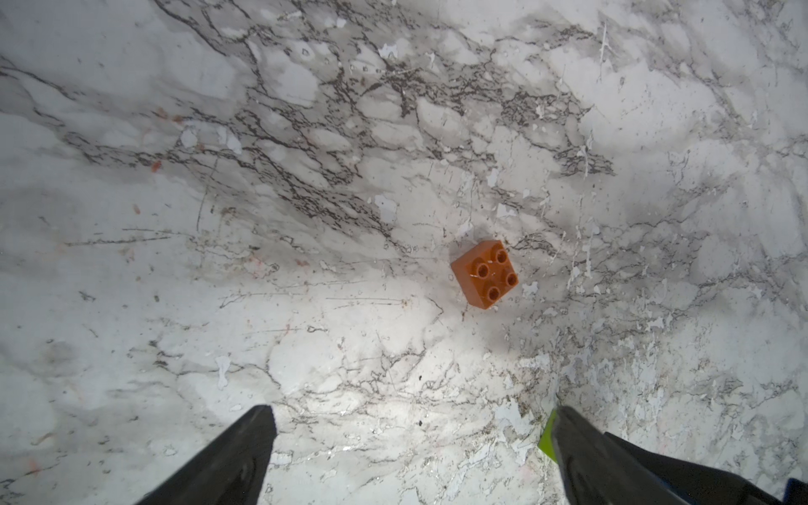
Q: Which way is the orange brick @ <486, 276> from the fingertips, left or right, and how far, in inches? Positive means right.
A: 1.9
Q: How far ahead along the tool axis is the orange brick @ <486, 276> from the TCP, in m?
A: 0.089
